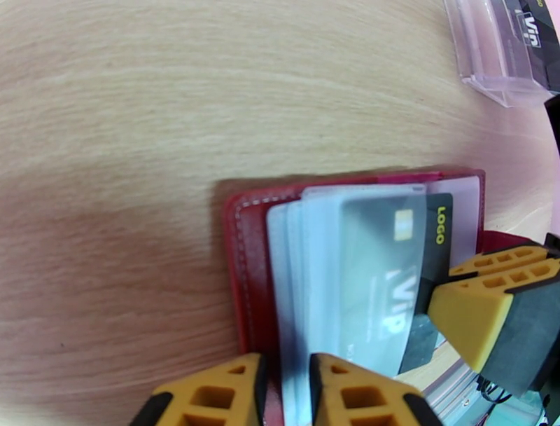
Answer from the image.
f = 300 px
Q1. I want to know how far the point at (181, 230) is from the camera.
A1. 76 millimetres

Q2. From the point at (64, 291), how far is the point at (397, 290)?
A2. 114 millimetres

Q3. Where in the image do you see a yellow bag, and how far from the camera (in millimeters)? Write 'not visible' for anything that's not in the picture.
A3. not visible

